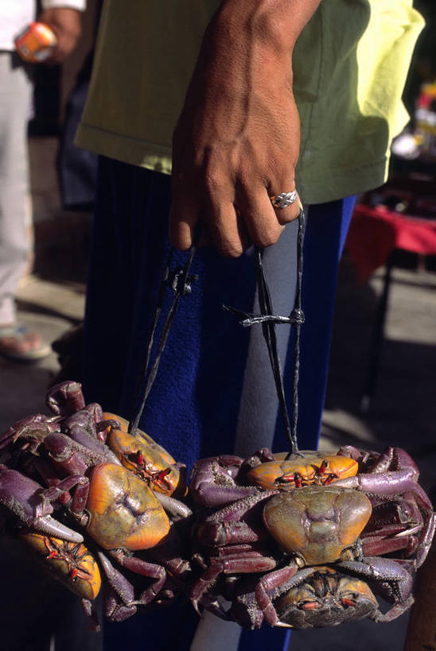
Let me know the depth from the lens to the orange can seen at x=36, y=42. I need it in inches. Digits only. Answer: 63.9
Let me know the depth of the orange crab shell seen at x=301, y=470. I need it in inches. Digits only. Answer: 28.8
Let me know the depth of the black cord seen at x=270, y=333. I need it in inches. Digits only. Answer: 29.3
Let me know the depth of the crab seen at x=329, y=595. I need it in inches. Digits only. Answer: 27.6
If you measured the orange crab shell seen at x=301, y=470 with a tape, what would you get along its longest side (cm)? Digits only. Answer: 7.3
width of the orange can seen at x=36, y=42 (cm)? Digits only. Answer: 6.1
